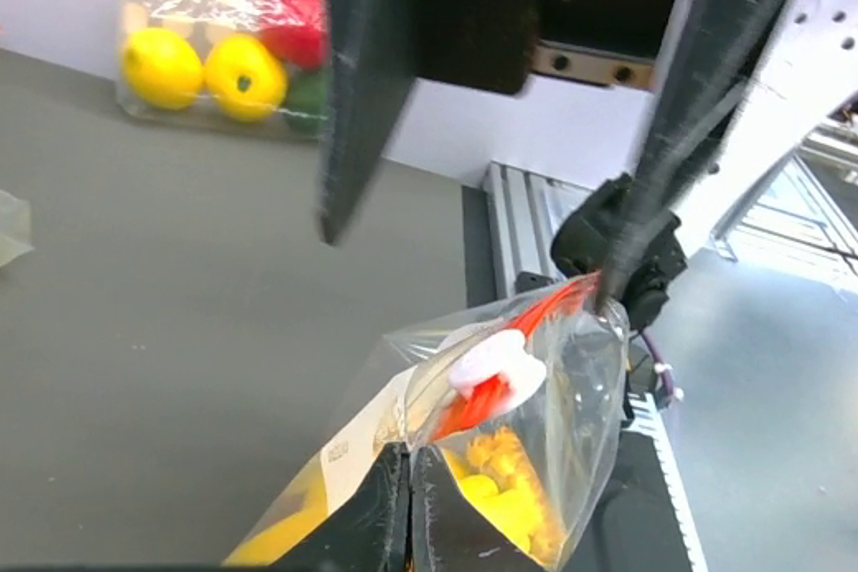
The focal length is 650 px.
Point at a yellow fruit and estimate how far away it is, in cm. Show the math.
Location: (160, 65)
Opposite edges: (121, 69), (202, 69)
Apparent size = 202 − 121 = 81 px
True size ≈ 7.1 cm
Distance = focal length × true size ÷ apparent size = 650 × 7.1 ÷ 81 = 57.0 cm
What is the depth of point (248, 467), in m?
0.398
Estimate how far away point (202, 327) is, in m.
0.461
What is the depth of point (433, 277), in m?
0.585
